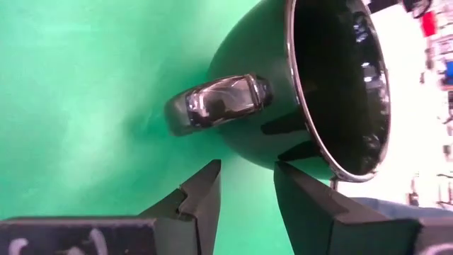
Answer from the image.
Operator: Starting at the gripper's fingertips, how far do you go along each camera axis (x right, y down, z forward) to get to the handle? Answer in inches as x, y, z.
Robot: [-0.4, -1.2, -0.7]
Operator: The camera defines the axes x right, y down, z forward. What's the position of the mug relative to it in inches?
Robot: [1.0, -0.5, 3.5]
